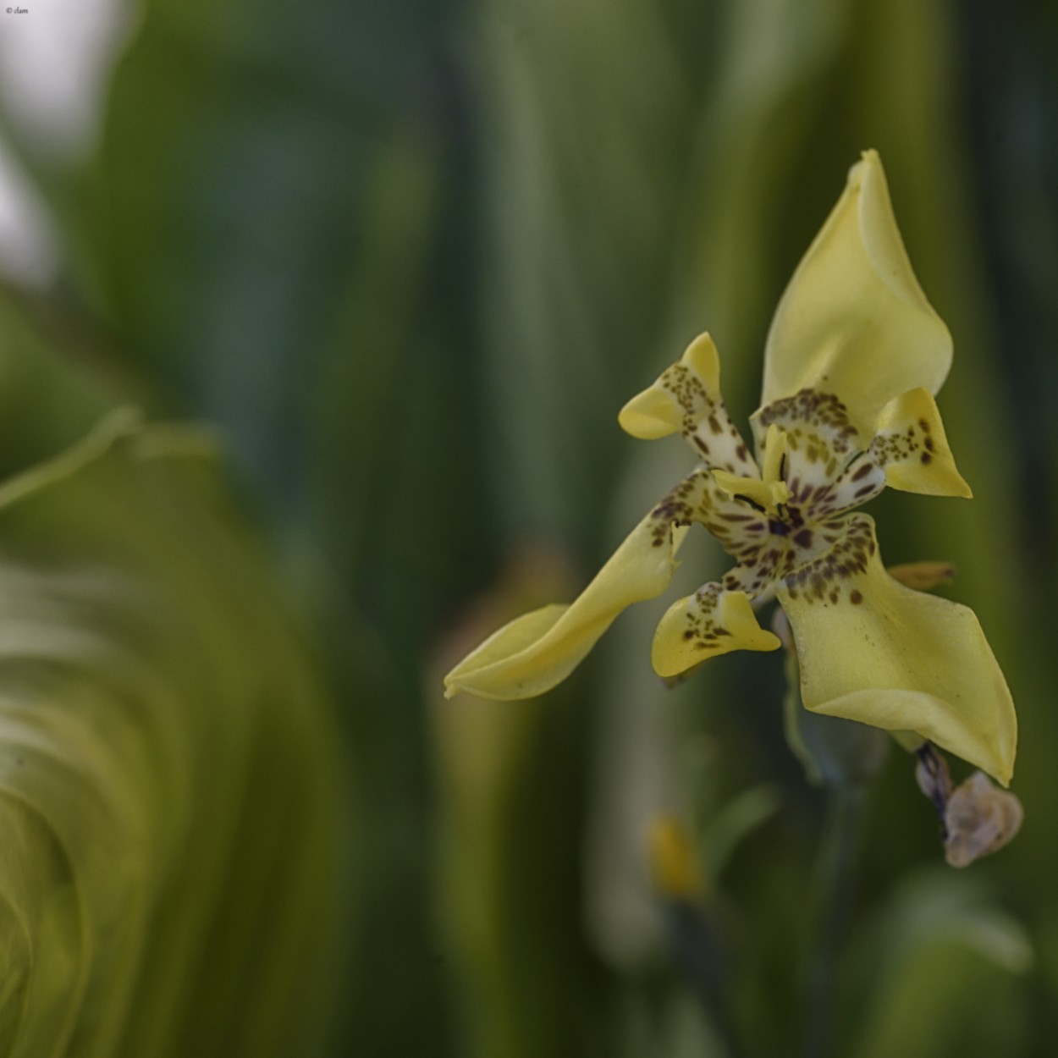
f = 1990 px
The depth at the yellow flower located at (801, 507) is 0.208 metres.
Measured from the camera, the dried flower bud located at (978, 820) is 0.205 metres away.
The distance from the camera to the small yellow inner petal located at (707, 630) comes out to 0.195 metres.
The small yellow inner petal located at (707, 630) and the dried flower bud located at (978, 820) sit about 0.037 metres from each other.
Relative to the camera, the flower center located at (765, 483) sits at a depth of 0.205 metres.
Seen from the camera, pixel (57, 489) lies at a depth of 0.275 metres.
